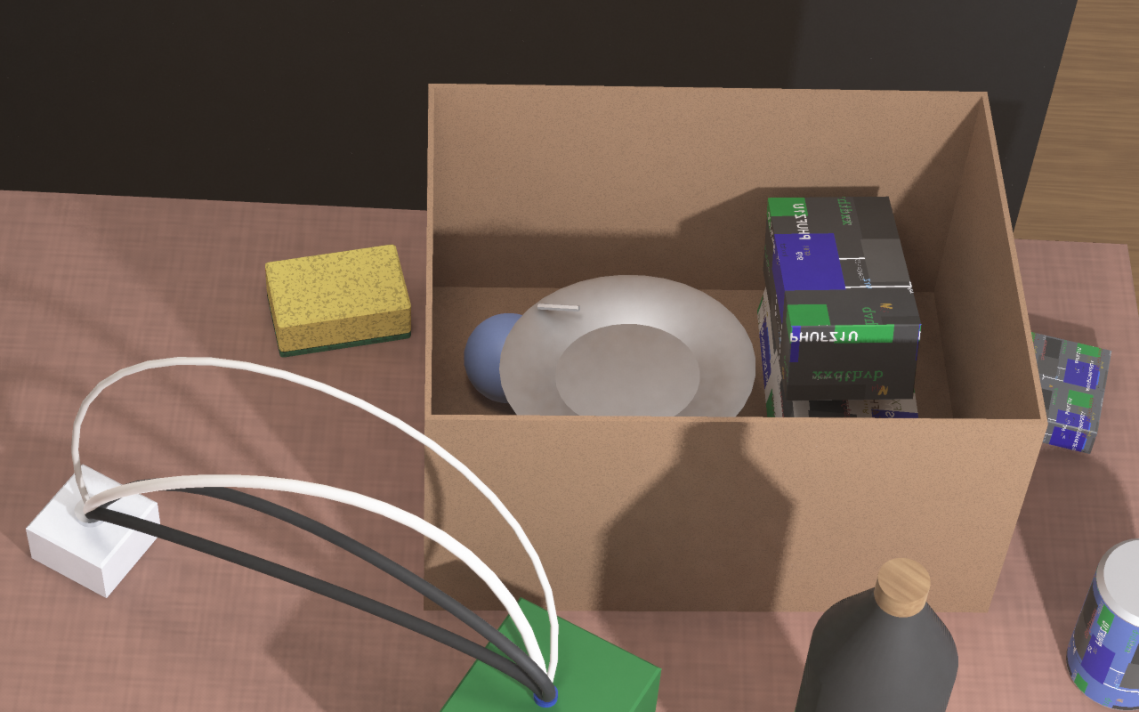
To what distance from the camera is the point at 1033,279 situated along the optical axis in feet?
6.55

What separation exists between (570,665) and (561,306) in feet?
1.03

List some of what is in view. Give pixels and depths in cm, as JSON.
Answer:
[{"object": "box", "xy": [840, 299], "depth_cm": 175.8}]

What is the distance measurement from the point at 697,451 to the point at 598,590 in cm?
17.1

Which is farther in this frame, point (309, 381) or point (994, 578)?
point (994, 578)

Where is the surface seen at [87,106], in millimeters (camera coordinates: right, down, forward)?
(-463, -240, 2433)

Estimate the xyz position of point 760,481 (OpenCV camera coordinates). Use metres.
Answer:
(0.126, 0.083, 1.667)

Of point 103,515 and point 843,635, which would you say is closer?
point 843,635

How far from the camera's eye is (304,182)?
2.51 m

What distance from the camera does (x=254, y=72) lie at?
239.2 centimetres

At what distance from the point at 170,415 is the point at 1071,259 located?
2.360 ft

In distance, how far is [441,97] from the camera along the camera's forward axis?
5.900 feet

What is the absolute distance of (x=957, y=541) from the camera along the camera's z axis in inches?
67.98

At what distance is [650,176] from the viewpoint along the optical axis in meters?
1.87

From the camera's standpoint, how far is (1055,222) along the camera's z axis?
308.5 cm

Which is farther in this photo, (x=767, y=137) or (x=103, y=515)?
(x=767, y=137)

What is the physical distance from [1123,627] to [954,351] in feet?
0.98

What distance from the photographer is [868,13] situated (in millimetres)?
2317
